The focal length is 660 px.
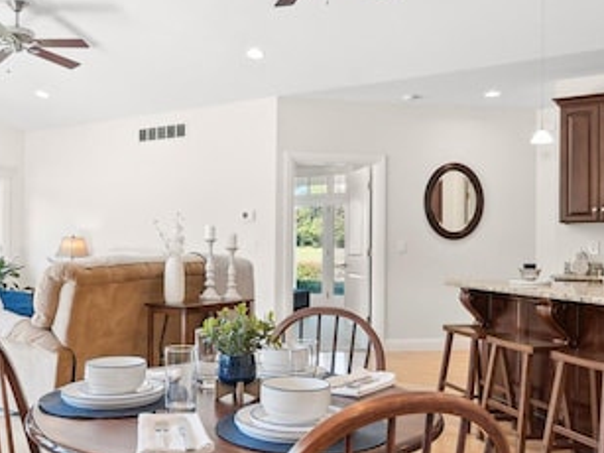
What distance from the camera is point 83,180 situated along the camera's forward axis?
8.44 meters

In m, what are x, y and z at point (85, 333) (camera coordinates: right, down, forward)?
(-1.39, 0.69, 4.10)

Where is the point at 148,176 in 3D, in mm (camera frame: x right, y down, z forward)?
(-1867, -600, 7916)

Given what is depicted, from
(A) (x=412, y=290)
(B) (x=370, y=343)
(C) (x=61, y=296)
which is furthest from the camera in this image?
(A) (x=412, y=290)

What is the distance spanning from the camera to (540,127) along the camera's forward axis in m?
6.56

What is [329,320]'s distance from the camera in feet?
27.8

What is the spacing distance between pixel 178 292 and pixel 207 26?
8.16 feet

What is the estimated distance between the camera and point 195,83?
22.6 feet

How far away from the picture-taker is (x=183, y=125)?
7.63 meters

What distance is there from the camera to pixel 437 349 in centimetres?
713

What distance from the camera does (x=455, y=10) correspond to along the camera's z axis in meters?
5.15

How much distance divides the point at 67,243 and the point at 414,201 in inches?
167

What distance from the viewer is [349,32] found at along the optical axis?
18.5 ft

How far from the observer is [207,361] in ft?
5.85

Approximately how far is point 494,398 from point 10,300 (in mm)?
4655

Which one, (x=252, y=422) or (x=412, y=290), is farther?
(x=412, y=290)

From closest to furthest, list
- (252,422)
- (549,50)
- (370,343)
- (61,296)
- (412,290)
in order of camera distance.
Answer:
(252,422)
(370,343)
(61,296)
(549,50)
(412,290)

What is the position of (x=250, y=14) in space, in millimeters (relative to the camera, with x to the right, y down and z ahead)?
(-437, -1736, 5554)

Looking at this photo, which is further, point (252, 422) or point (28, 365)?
point (28, 365)

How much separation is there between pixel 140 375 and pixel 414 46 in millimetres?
4609

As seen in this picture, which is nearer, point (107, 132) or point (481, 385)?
point (481, 385)

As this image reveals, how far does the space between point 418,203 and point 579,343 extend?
3522 mm

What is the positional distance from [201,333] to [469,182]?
597cm
